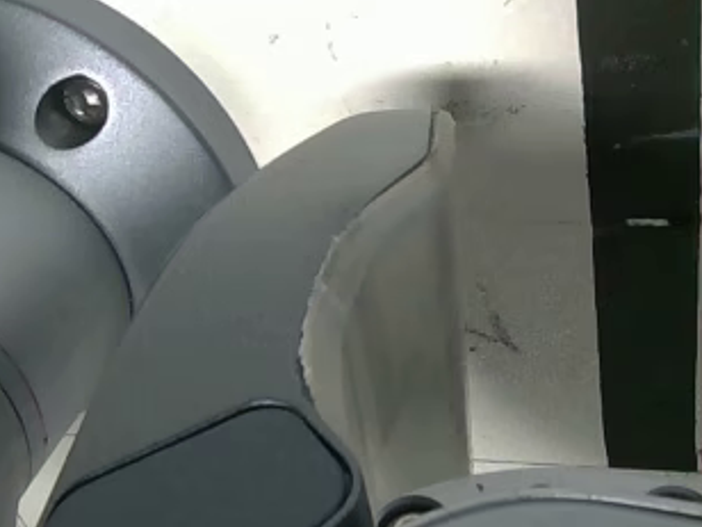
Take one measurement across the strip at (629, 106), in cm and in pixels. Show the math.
Real size ~ 2.0 cm
Edge pixels: (584, 106), (700, 106)
Size in the image = 700 - 584 = 116 px
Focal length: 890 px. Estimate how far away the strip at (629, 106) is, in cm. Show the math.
Depth = focal length * real size / size in the image = 890 * 2.0 / 116 = 15.3 cm
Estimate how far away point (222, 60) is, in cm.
16.5
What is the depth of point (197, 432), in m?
0.07
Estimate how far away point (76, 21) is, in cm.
15.7
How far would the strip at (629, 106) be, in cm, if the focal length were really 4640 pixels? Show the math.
Depth = focal length * real size / size in the image = 4640 * 2.0 / 116 = 80.0 cm
